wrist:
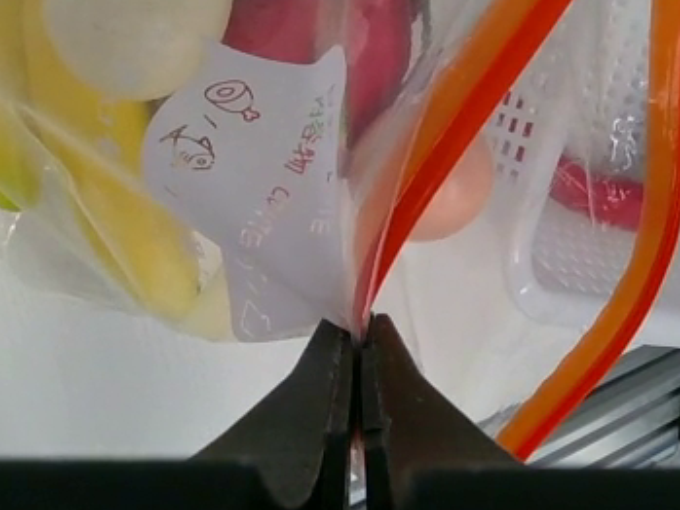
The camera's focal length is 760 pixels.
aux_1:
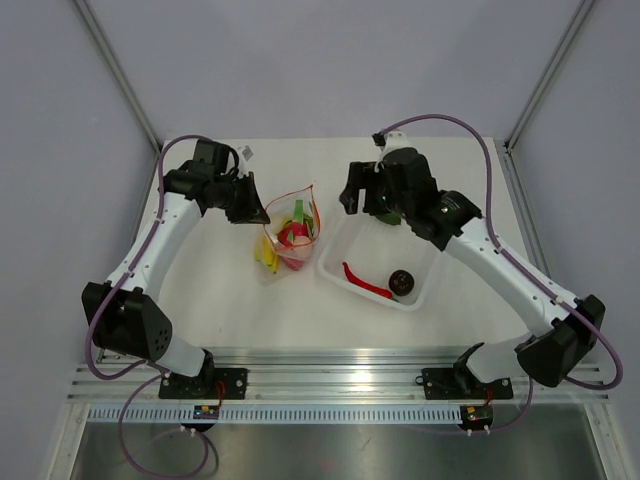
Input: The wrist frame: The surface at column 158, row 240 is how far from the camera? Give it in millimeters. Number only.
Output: 252
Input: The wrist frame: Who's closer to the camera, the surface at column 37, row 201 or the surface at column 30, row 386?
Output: surface at column 37, row 201
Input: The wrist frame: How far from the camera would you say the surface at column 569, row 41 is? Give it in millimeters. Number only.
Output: 390
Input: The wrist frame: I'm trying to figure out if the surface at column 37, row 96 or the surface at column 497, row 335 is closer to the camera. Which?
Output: surface at column 37, row 96
